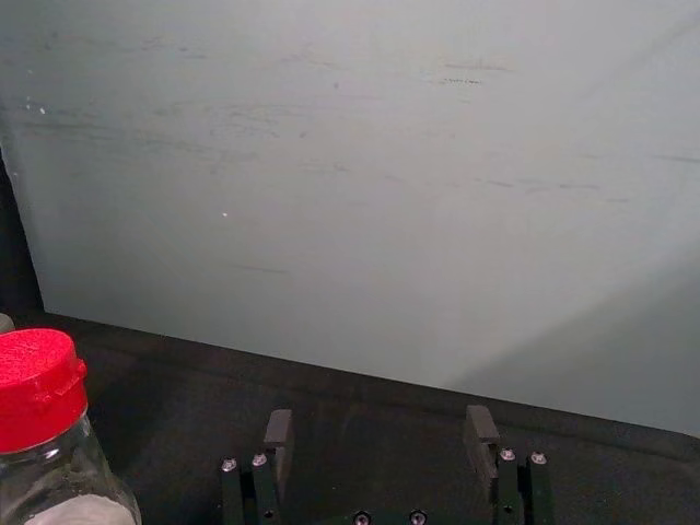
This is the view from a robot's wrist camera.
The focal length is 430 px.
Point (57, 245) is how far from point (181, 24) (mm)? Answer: 477mm
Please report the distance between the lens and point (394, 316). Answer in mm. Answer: 709mm
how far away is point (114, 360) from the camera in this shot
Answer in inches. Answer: 15.9in
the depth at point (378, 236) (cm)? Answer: 66.4cm
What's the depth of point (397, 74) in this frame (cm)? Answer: 57.3cm
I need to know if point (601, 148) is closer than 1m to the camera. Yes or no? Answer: Yes
